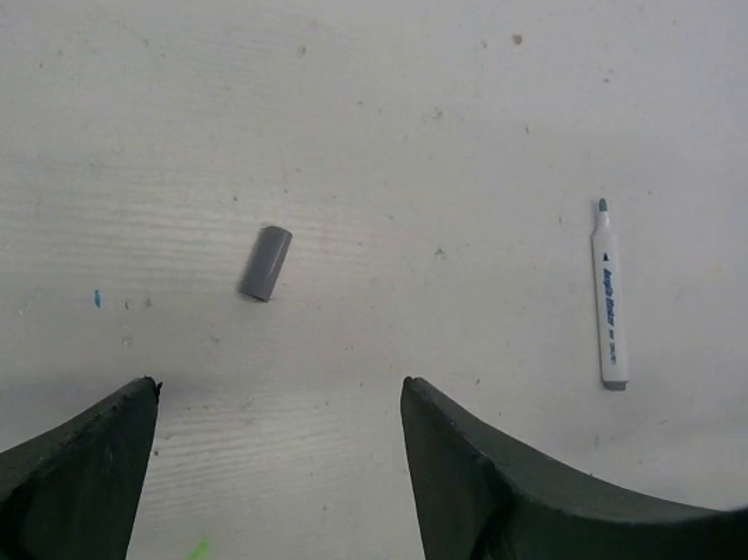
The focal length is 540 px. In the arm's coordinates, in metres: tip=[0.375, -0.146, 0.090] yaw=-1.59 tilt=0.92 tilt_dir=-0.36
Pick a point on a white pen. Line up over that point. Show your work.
White pen: at (606, 273)
Going straight down, the gripper lands at: (211, 360)
Gap right in the picture ≈ 0.229 m
Gap up in the picture ≈ 0.041 m
Picture right, in the arm's axes = (cos(yaw), sin(yaw)) = (cos(-1.59), sin(-1.59)) = (-0.019, -1.000)
Picture up, in the arm's axes = (-sin(yaw), cos(yaw)) = (1.000, -0.019)
Move = gap right × picture right + gap up × picture up = 0.229 × (-0.019, -1.000) + 0.041 × (1.000, -0.019) = (0.037, -0.230) m
Goal = tip + move = (0.375, -0.146) + (0.037, -0.230) = (0.412, -0.376) m
Length of the move = √(0.037² + (-0.230)²) = 0.233 m
Lined up before moving (within 0.02 m)? 0.233 ≥ 0.02, so no
